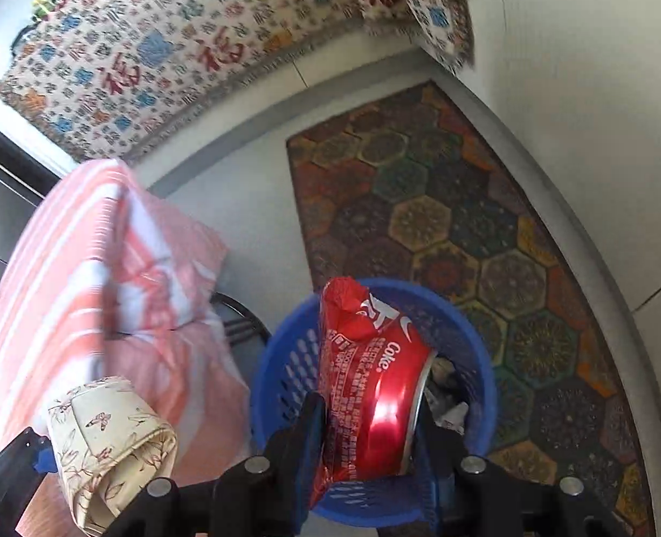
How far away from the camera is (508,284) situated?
1.731ft

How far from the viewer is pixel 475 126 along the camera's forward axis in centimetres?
71.5

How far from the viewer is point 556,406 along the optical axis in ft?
1.335

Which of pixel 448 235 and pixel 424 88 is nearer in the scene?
pixel 448 235

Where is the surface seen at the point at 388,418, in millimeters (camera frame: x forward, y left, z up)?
(95, -18, -46)

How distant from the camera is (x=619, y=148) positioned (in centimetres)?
27.3

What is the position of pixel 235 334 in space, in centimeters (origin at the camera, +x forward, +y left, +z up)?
(66.5, 20.0, -13.2)

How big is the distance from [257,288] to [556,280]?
2.020 ft

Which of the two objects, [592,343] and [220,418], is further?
[592,343]

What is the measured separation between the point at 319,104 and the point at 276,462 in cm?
103.4

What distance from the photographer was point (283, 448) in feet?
0.269

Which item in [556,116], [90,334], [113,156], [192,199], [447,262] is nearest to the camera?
[90,334]

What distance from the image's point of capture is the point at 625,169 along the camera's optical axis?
27.7cm

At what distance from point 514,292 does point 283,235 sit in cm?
51.7

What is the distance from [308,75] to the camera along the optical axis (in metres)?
0.839

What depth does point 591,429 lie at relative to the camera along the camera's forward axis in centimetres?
36.1

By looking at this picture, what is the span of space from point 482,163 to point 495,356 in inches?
16.80

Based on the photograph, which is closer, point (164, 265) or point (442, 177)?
point (164, 265)

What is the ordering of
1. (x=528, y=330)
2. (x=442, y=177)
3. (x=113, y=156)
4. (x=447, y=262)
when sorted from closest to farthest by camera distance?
1. (x=528, y=330)
2. (x=447, y=262)
3. (x=442, y=177)
4. (x=113, y=156)

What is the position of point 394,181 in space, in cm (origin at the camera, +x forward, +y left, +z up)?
(72.4, -14.0, 19.9)

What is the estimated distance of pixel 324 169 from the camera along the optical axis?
0.828m

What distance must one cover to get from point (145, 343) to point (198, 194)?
31.83 inches

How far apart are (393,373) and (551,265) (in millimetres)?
560
